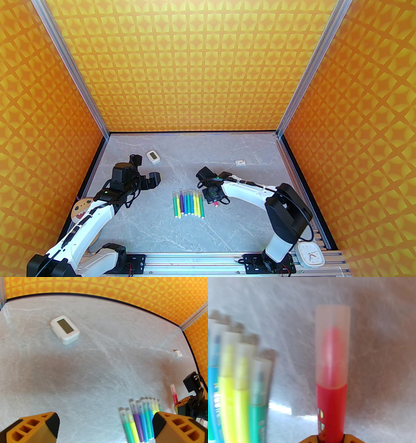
the translucent cap at [332, 346] → the pink pen at [331, 409] length (centimeters): 2.9
measured distance the point at [303, 367] to the point at [252, 385] (centimeters): 4.5
measured depth of the translucent cap at [332, 346] (centimeters): 5.8
the pink pen at [331, 409] depth value (centimeters): 6.5
depth at the point at [413, 366] (centimeters): 11.0
the point at [394, 286] distance from viewpoint (centimeters): 10.0
the point at [303, 367] vs the point at [338, 432] closest: point at [338, 432]
estimated 3D distance, the point at [394, 286] to the point at [380, 420] (centimeters): 12.2
